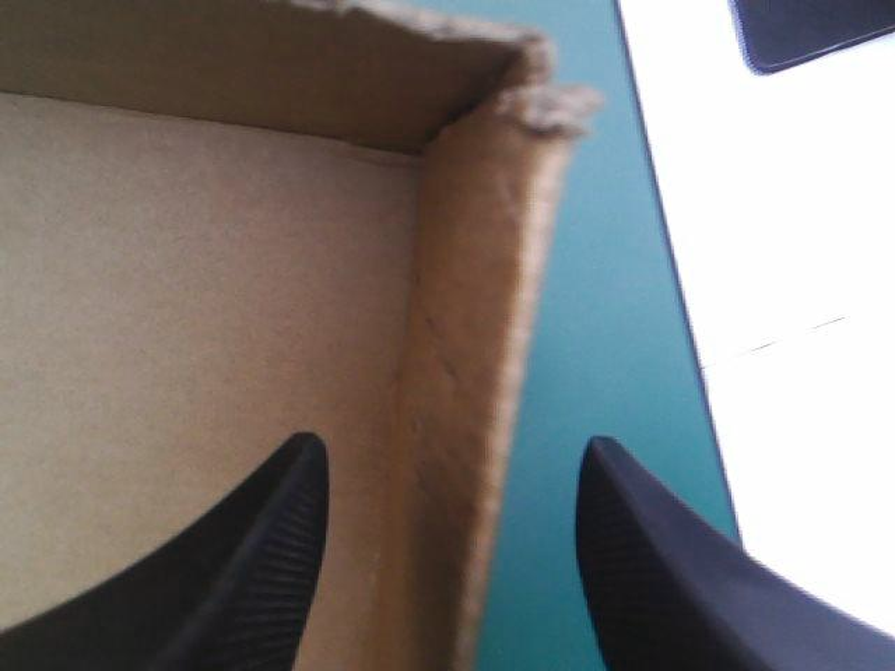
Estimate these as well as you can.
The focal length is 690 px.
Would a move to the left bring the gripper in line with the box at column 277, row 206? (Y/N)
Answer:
Y
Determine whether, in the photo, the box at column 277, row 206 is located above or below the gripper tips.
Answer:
above
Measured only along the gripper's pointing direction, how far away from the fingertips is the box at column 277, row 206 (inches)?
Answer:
2.8 in
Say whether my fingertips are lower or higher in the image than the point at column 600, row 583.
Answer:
higher
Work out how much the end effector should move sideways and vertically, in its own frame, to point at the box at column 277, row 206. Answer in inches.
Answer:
1.8 in to the left, 1.3 in up
